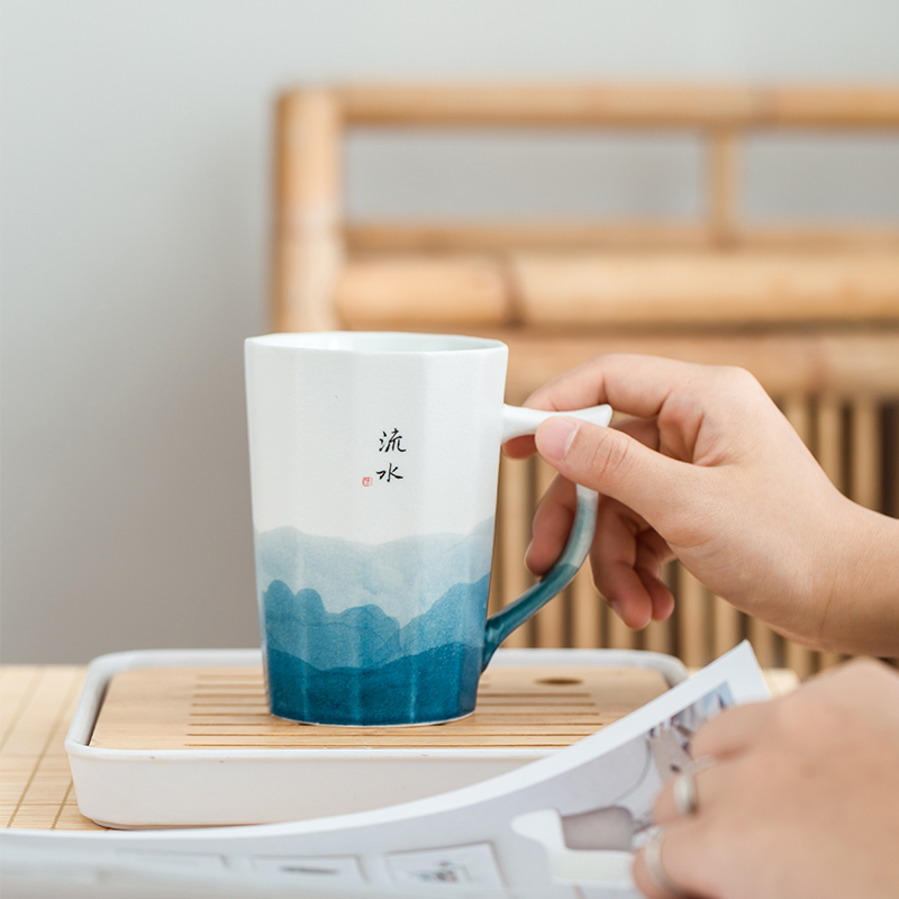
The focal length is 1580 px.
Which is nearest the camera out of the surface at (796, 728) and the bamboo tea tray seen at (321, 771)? the surface at (796, 728)
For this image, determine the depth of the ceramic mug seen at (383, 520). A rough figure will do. Estimated at 20 inches.
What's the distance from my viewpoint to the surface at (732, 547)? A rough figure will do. It's roughly 22 inches from the lens.
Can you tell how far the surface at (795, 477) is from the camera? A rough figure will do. 22 inches.
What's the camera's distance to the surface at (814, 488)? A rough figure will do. About 23 inches.
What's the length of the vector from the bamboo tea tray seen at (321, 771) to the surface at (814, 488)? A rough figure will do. roughly 8 inches
